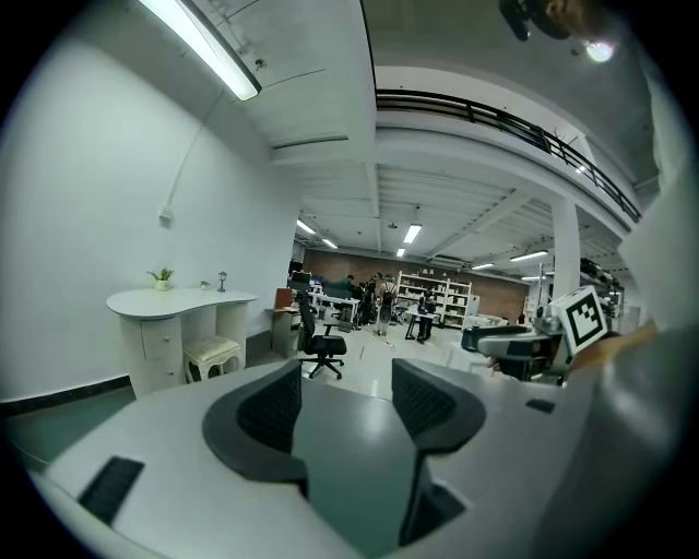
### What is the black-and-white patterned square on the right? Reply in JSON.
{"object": "fiducial marker"}

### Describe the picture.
A fisheye view from a gripper shows a large white room with a curved white desk, a black office chair, shelves and people working in the background.

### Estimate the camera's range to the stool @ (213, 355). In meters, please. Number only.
0.88

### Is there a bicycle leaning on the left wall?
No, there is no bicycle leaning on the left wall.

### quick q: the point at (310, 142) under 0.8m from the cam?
no

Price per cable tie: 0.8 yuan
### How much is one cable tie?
One cable tie costs 0.8 yuan.

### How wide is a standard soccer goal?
A standard soccer goal is 7.32 metres wide.

